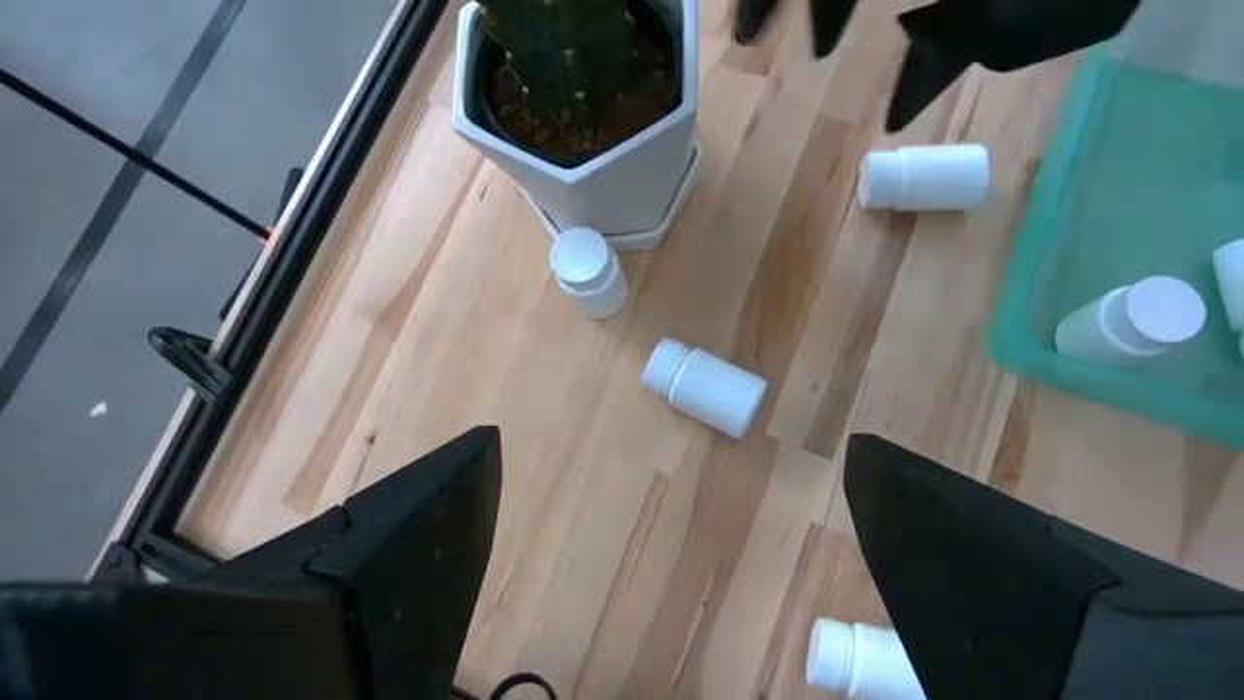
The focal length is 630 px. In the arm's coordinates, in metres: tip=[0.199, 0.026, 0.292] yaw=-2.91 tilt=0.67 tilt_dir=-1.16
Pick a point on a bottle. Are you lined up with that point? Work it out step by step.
Bottle: pixel (706, 387)
Spot straight below the gripper: (709, 530)
Offset right in the picture ≈ 0.002 m
Offset up in the picture ≈ 0.081 m
Picture right, in the arm's axes = (cos(yaw), sin(yaw)) = (cos(-2.91), sin(-2.91)) = (-0.973, -0.230)
Picture up, in the arm's axes = (-sin(yaw), cos(yaw)) = (0.230, -0.973)
Move = offset right · picture right + offset up · picture up = 0.002 · (-0.973, -0.230) + 0.081 · (0.230, -0.973) = (0.017, -0.079) m
Target = tip + move = (0.199, 0.026) + (0.017, -0.079) = (0.216, -0.053) m
Length of the move = √(0.017² + (-0.079)²) = 0.081 m
Lined up (within 0.02 m)? 0.081 ≥ 0.02, so no
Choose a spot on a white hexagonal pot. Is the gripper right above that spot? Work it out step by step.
White hexagonal pot: pixel (619, 195)
Spot straight below the gripper: (709, 530)
Offset right in the picture ≈ -0.043 m
Offset up in the picture ≈ 0.180 m
Picture right, in the arm's axes = (cos(yaw), sin(yaw)) = (cos(-2.91), sin(-2.91)) = (-0.973, -0.230)
Picture up, in the arm's axes = (-sin(yaw), cos(yaw)) = (0.230, -0.973)
Move = offset right · picture right + offset up · picture up = -0.043 · (-0.973, -0.230) + 0.180 · (0.230, -0.973) = (0.083, -0.165) m
Target = tip + move = (0.199, 0.026) + (0.083, -0.165) = (0.282, -0.139) m
Length of the move = √(0.083² + (-0.165)²) = 0.185 m
Lined up (within 0.02 m)? 0.185 ≥ 0.02, so no
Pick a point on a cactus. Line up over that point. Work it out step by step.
Cactus: pixel (564, 37)
Spot straight below the gripper: (709, 530)
Offset right in the picture ≈ -0.054 m
Offset up in the picture ≈ 0.206 m
Picture right, in the arm's axes = (cos(yaw), sin(yaw)) = (cos(-2.91), sin(-2.91)) = (-0.973, -0.230)
Picture up, in the arm's axes = (-sin(yaw), cos(yaw)) = (0.230, -0.973)
Move = offset right · picture right + offset up · picture up = -0.054 · (-0.973, -0.230) + 0.206 · (0.230, -0.973) = (0.100, -0.188) m
Target = tip + move = (0.199, 0.026) + (0.100, -0.188) = (0.299, -0.162) m
Length of the move = √(0.100² + (-0.188)²) = 0.213 m
Lined up before moving (within 0.02 m)? 0.213 ≥ 0.02, so no
